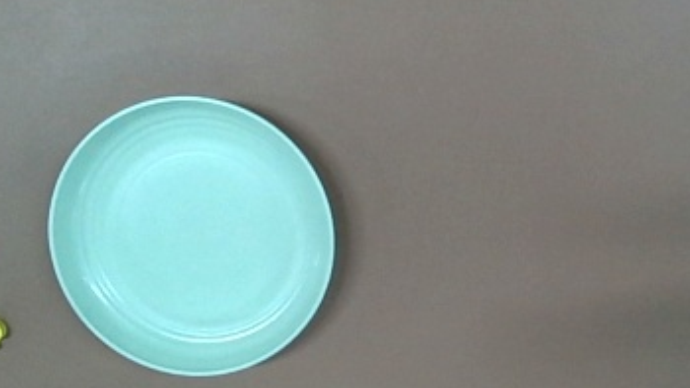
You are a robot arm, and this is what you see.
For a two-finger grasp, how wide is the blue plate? ~19.6 centimeters
